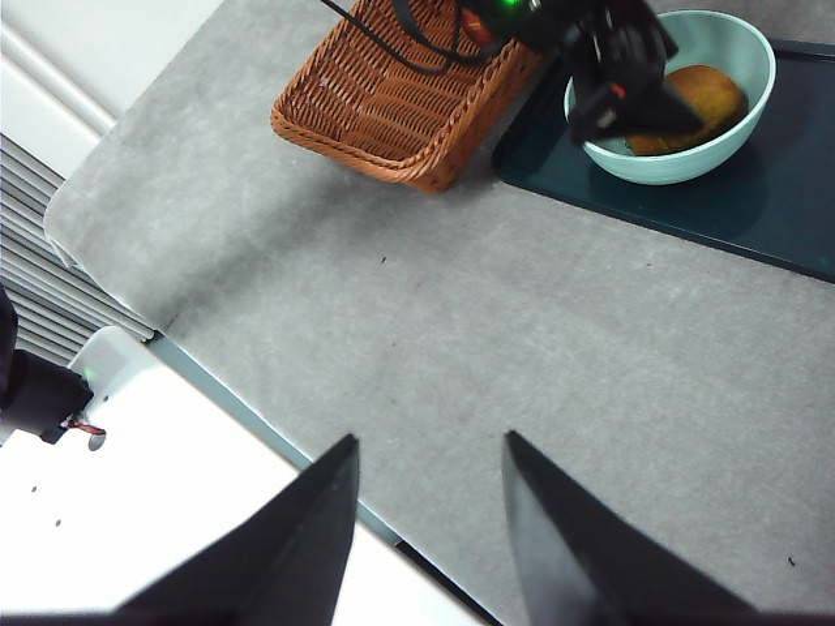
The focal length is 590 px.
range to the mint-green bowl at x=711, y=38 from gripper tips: 363 millimeters
